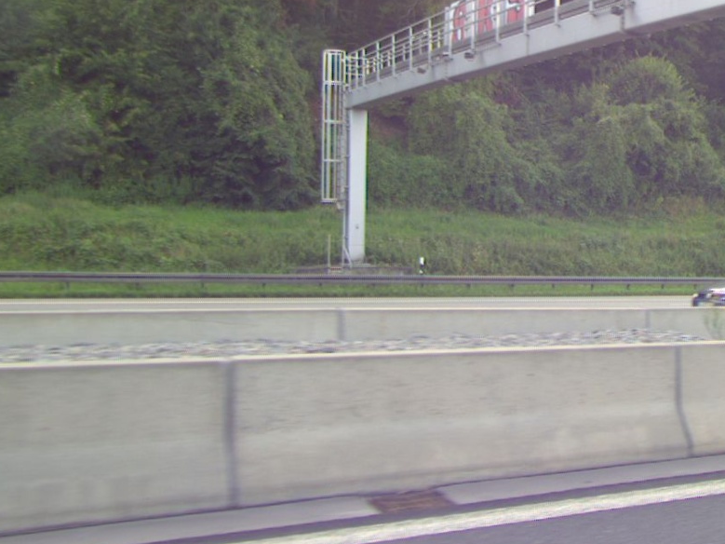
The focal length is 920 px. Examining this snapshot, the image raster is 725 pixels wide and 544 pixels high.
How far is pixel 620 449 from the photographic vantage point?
6.67m

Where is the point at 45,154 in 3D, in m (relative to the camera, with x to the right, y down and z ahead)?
(-13.38, -4.93, 43.30)

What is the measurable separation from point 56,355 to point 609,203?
47.9 meters

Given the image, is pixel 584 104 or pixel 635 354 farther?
pixel 584 104

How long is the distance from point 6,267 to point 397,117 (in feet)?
95.2

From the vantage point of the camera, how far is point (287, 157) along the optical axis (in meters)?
43.8

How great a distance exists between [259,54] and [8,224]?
50.5ft

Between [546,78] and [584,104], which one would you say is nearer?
[584,104]

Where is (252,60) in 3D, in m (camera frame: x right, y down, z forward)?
(-4.86, -9.43, 44.26)

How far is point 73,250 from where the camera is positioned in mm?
33468

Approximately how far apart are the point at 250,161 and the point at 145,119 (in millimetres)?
4810

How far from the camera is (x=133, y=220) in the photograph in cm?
3575

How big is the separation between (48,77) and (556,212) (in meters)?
25.2

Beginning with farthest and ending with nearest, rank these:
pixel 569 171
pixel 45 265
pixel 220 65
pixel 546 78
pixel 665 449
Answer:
pixel 546 78
pixel 569 171
pixel 220 65
pixel 45 265
pixel 665 449

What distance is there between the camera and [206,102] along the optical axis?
4402cm

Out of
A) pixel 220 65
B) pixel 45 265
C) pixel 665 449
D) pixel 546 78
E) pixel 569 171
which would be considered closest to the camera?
pixel 665 449

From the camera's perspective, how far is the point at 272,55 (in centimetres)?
4598

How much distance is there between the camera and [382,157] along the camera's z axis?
4757 cm

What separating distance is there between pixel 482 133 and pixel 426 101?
386cm

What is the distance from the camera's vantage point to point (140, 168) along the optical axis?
46.5 metres

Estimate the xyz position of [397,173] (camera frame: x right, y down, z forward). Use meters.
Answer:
(1.94, -4.91, 48.20)

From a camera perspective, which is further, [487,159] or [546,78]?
[546,78]

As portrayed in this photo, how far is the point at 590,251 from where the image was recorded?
4208 centimetres
